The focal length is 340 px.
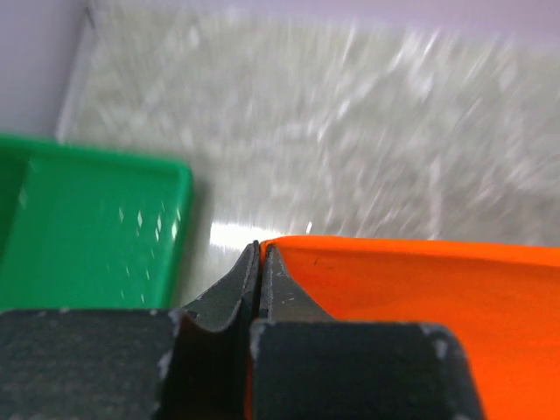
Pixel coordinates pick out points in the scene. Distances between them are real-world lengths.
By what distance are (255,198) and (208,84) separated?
6.48 inches

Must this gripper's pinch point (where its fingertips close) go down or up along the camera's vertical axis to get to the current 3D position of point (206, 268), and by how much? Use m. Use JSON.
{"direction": "down", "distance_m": 0.049}

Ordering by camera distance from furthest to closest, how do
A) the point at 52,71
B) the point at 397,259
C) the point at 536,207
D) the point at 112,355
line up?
the point at 52,71, the point at 536,207, the point at 397,259, the point at 112,355

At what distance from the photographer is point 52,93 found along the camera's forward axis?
1.553 feet

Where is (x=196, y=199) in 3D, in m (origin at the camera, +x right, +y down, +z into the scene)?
(-0.101, -0.016, 0.420)

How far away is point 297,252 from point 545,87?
17.02 inches

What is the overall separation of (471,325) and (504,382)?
0.151 ft

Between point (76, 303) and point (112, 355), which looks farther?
point (76, 303)

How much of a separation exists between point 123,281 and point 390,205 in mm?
330

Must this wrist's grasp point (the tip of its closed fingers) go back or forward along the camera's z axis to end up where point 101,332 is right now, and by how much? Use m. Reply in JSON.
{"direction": "back", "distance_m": 0.117}

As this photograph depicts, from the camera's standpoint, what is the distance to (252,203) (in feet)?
1.362

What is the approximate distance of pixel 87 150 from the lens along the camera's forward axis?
1.220 feet

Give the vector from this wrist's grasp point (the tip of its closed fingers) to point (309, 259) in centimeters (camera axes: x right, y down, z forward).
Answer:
(2.2, 0.7, 3.1)

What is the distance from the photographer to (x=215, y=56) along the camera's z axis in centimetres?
45.0

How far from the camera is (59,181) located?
0.431 m

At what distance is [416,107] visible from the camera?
421mm

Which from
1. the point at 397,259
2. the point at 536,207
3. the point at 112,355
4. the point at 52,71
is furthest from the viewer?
the point at 52,71

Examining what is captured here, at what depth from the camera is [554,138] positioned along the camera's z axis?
1.328 feet

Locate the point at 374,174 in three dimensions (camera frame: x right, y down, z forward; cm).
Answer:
(11.5, -4.5, 41.2)

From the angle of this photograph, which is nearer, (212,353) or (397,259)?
(212,353)

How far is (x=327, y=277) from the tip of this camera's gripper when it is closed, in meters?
0.052

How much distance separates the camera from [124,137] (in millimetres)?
439

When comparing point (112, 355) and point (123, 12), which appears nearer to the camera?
point (112, 355)

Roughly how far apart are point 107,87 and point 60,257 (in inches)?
9.02

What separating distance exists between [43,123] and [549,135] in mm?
650

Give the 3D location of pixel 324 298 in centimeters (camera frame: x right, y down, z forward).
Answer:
(2.5, 4.7, 18.8)

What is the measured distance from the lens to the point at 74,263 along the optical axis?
41.4cm
